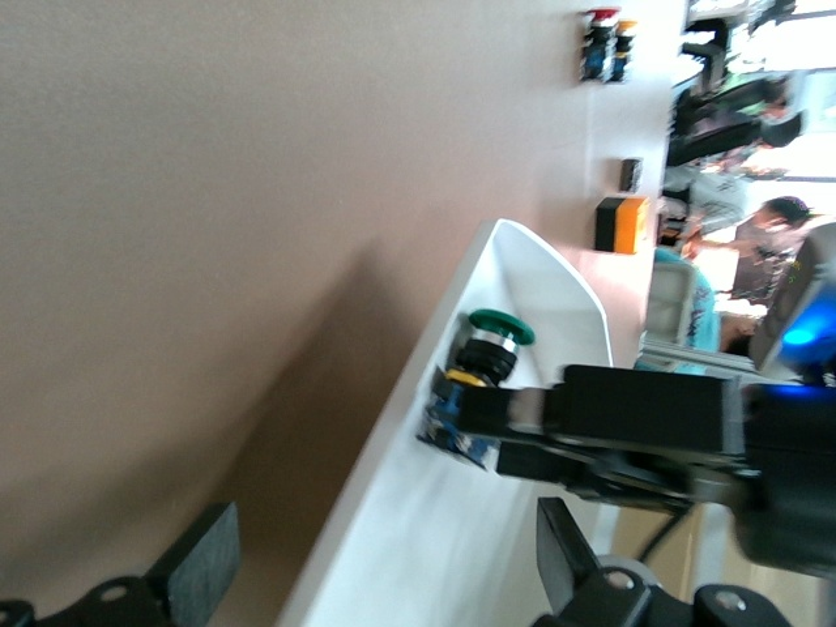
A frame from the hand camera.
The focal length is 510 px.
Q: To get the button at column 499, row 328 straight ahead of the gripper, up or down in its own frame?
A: Up
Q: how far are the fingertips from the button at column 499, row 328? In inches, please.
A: Around 5.9 inches
